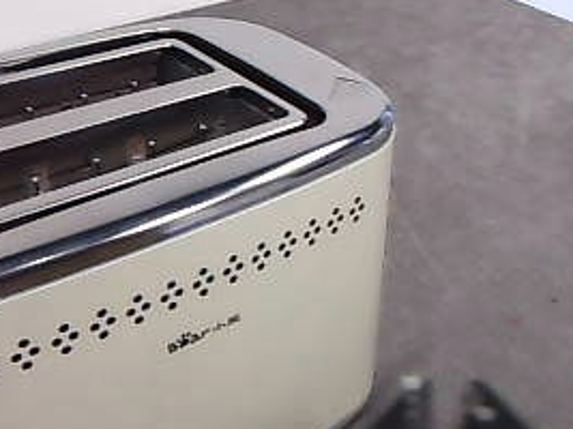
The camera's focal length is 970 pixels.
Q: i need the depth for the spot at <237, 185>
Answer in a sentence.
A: The scene depth at the spot at <237, 185> is 0.364 meters.
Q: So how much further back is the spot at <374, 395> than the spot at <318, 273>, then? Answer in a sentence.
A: The spot at <374, 395> is more remote from the camera than the spot at <318, 273> by 0.115 meters.
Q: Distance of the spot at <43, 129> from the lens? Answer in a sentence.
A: From the lens, the spot at <43, 129> is about 0.392 meters away.
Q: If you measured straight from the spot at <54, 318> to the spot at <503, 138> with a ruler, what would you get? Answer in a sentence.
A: Measured point to point, the spot at <54, 318> and the spot at <503, 138> are 0.531 meters apart.
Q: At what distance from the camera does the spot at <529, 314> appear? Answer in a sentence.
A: The depth of the spot at <529, 314> is 0.591 meters.
